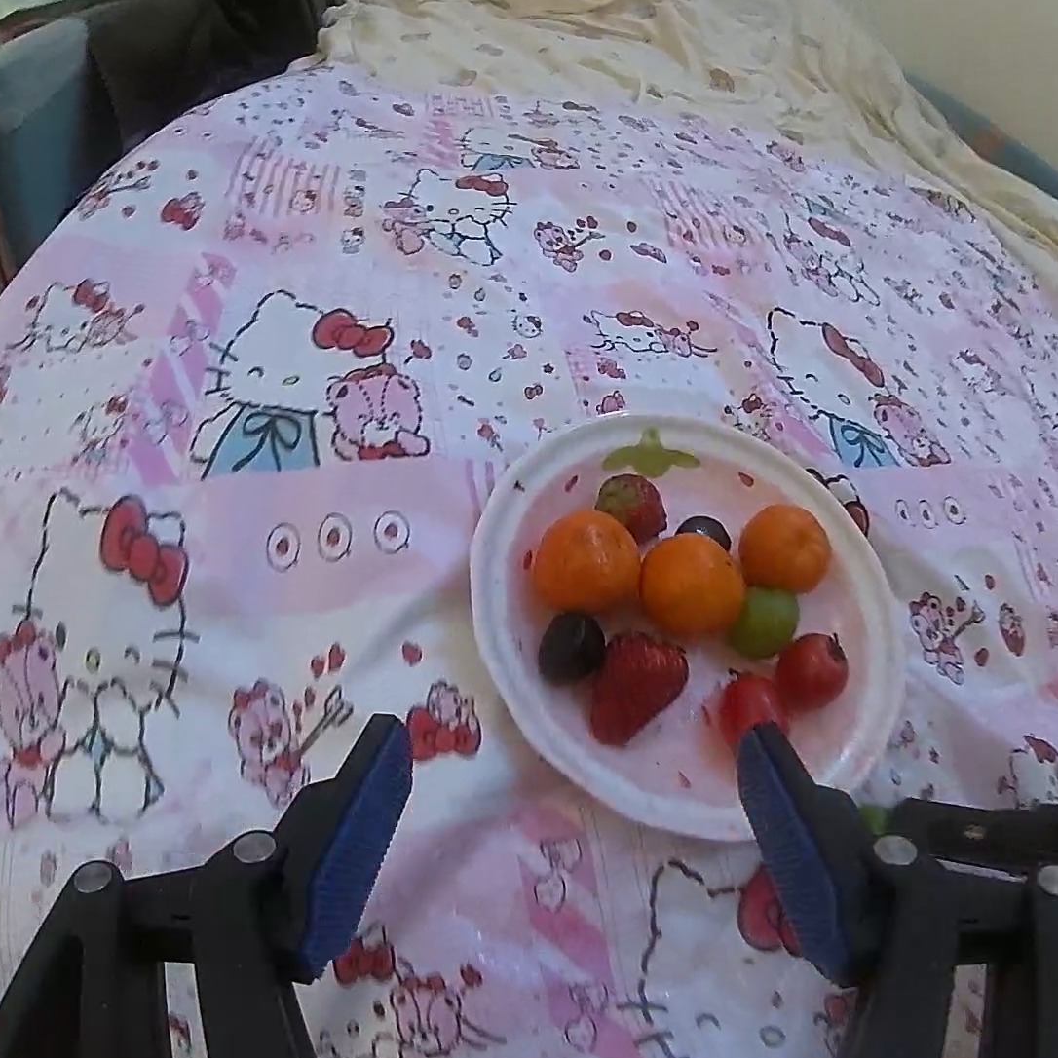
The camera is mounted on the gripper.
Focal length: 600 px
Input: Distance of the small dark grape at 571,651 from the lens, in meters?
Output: approx. 0.218 m
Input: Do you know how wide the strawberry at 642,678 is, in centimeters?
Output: approx. 2.9 cm
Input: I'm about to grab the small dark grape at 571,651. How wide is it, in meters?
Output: approx. 0.024 m
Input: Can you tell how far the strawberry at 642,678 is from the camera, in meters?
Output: approx. 0.215 m
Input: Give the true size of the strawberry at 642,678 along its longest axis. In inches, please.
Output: approx. 1.7 in
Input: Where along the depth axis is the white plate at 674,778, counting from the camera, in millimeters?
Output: approx. 216 mm
